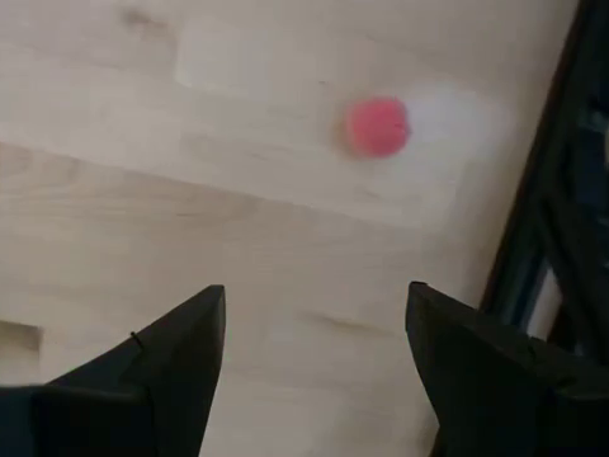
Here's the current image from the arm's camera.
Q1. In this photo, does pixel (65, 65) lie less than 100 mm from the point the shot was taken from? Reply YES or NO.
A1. NO.

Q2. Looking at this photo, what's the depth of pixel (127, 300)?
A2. Around 225 mm.

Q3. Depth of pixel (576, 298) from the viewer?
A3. Around 225 mm.

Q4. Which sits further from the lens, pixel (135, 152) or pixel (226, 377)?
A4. Pixel (226, 377).

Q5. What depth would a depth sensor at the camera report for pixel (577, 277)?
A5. Around 227 mm.

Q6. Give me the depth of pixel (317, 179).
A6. Around 234 mm.

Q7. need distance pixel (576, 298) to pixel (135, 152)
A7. Around 245 mm.

